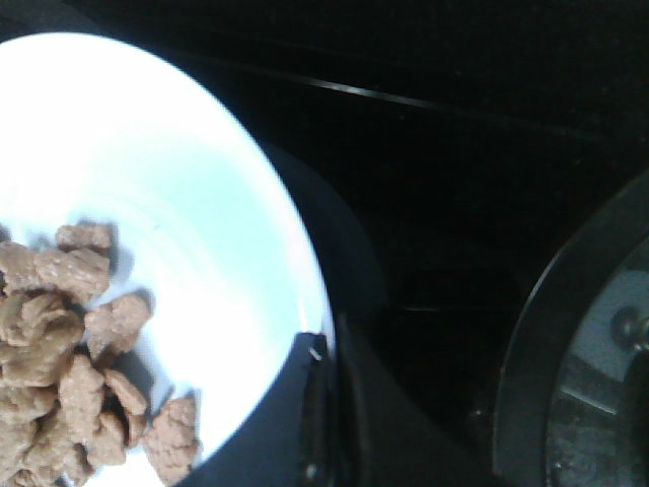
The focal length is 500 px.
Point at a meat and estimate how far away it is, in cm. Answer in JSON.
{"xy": [169, 441], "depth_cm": 14.5}
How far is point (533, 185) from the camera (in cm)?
14.6
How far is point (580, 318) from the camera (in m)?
0.123
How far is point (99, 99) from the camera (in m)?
0.137
